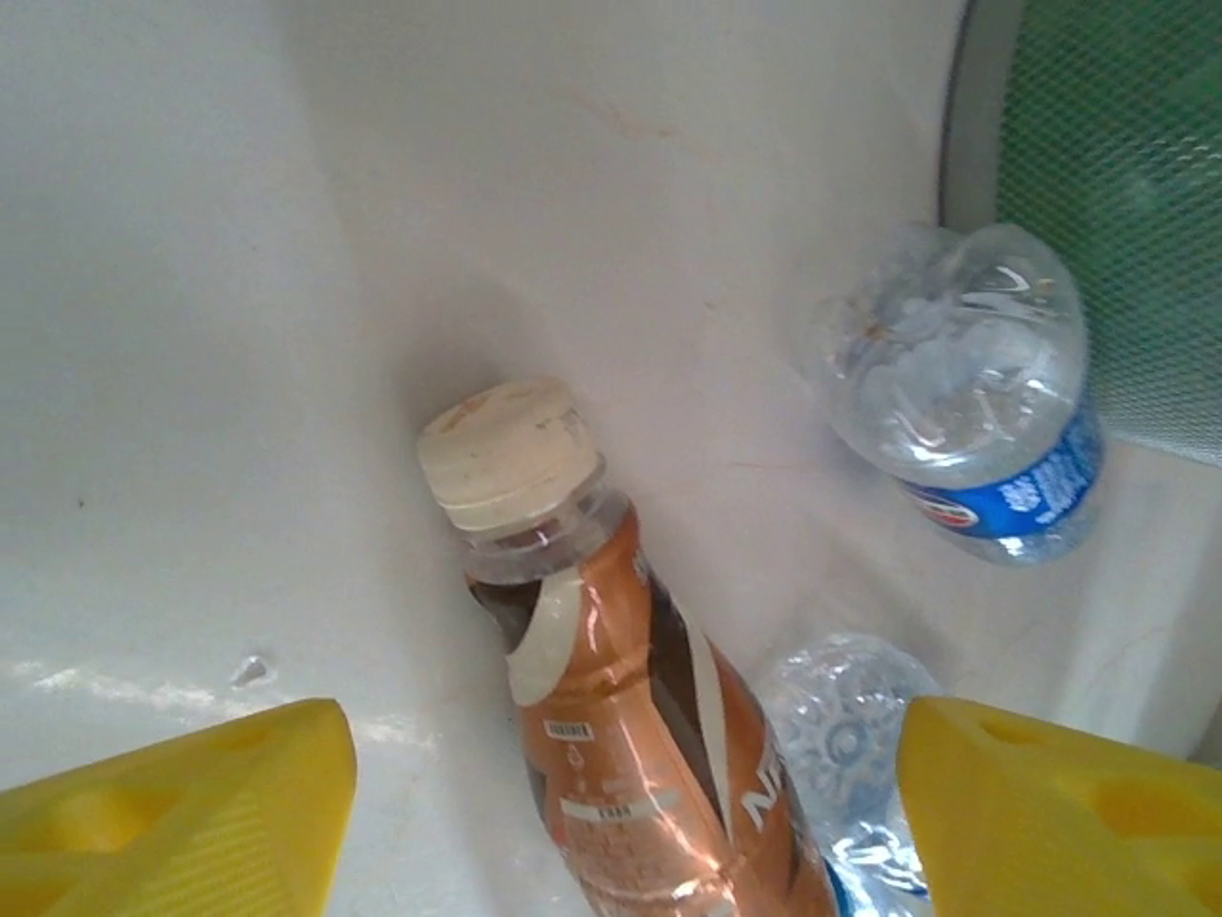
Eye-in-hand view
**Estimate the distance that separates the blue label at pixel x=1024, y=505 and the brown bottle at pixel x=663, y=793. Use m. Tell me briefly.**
Close to 0.127 m.

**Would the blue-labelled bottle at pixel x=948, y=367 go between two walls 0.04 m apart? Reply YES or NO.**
NO

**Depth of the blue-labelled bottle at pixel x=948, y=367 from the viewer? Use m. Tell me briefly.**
That's 0.169 m.

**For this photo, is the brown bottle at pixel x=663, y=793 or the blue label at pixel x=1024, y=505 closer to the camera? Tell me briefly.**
the brown bottle

